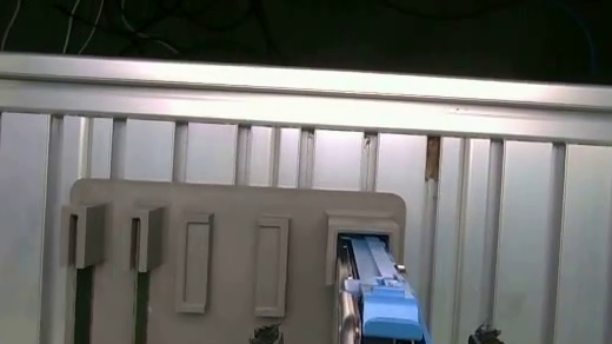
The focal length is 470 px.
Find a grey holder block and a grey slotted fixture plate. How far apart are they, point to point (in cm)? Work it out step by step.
Grey holder block: pixel (272, 247), depth ≈ 27.6 cm
Grey slotted fixture plate: pixel (233, 259), depth ≈ 28.2 cm
Difference across the image ≈ 2.6 cm
Depth difference = 28.2 − 27.6 = 0.6 cm
Distance = √(difference across the image² + depth difference²) = √(2.6² + 0.6²) = 2.7 cm
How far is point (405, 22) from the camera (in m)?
1.114
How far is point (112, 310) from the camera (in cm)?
28.1
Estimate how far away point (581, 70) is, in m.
1.122
